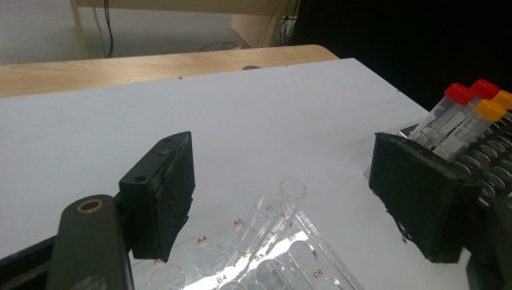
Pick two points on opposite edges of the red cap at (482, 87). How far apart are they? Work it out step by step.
Physical size ≈ 2.1 cm
Edges: (476, 81), (492, 97)
Size in the image = √((492 − 476)² + (97 − 81)²) = 23 px
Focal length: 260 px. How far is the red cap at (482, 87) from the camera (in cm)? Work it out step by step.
Distance = focal length × physical size ÷ size in the image = 260 × 2.1 ÷ 23 = 23.7 cm
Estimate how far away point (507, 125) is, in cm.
34.0
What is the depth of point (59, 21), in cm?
176.0
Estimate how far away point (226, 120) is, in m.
0.34
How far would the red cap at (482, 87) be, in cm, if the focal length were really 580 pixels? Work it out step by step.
Distance = focal length × physical size ÷ size in the image = 580 × 2.1 ÷ 23 = 53.0 cm
